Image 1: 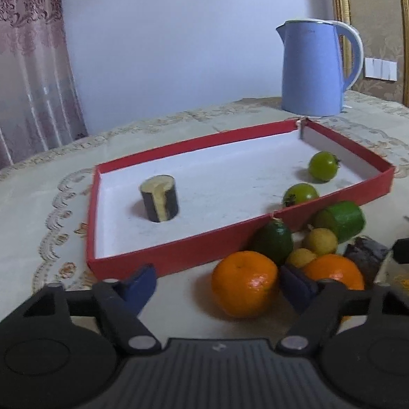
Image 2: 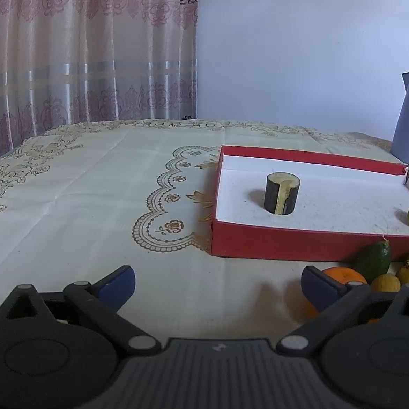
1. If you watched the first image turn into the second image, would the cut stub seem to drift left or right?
right
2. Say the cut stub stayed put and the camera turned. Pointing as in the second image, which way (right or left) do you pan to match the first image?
right
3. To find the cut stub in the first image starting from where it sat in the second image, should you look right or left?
left
